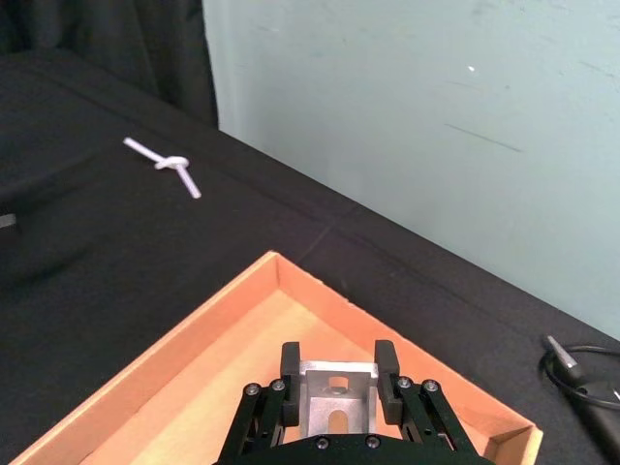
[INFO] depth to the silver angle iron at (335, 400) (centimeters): 16.3
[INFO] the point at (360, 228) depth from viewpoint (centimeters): 36.1
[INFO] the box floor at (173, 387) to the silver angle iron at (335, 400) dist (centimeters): 13.5
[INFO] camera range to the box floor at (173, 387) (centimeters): 24.9
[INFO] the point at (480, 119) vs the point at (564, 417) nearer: point at (564, 417)
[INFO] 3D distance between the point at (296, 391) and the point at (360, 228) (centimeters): 23.5
